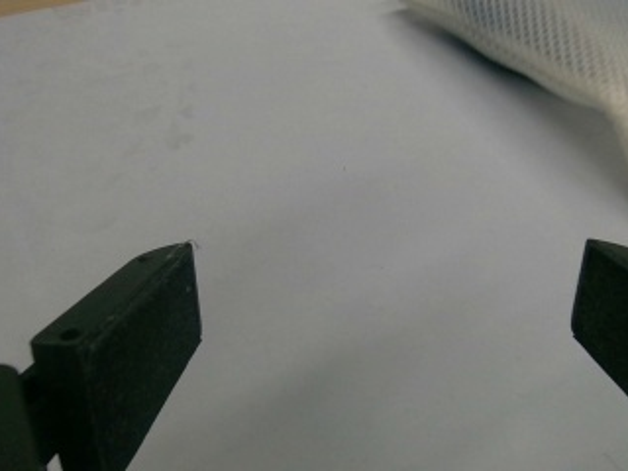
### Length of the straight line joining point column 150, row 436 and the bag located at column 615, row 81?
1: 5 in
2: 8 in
2

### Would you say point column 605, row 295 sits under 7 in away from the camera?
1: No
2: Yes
2

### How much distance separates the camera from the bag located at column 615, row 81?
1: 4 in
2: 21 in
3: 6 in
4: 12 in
3

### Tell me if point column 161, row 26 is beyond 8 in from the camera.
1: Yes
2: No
1

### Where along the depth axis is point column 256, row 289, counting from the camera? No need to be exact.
6 in

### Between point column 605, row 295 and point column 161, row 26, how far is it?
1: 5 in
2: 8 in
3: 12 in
3

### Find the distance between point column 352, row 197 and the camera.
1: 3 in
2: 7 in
2

